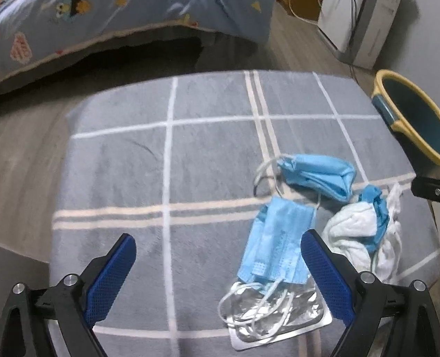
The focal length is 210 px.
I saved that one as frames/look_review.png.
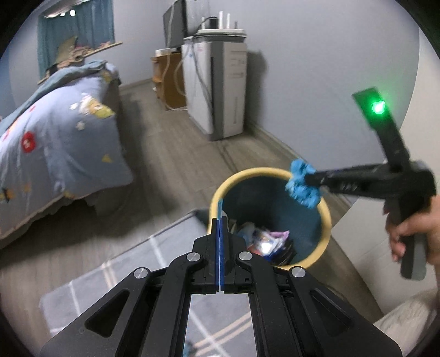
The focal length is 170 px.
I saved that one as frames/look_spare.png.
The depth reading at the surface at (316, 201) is 21 centimetres.
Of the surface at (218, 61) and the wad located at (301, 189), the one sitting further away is the surface at (218, 61).
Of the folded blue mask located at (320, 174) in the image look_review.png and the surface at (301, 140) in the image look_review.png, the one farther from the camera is the surface at (301, 140) in the image look_review.png.
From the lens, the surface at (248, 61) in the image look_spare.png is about 77 centimetres away.
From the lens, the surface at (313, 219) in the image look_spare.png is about 36 centimetres away.
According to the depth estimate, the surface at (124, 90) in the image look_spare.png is 213 centimetres from the camera.
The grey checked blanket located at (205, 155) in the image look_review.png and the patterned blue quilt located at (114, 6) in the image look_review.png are 60 centimetres apart.
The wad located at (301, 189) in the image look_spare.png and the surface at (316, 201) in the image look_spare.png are 3 centimetres apart.
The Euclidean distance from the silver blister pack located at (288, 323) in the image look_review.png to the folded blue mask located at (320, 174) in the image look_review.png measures 15 centimetres.
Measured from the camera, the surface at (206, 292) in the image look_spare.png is 7 centimetres away.
